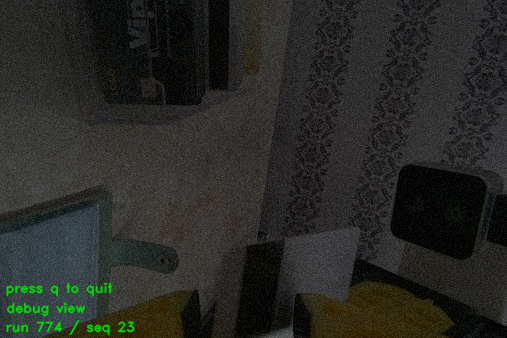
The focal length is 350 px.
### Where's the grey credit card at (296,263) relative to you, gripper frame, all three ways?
right: 1.3 cm, up: 1.2 cm, forward: 0.5 cm

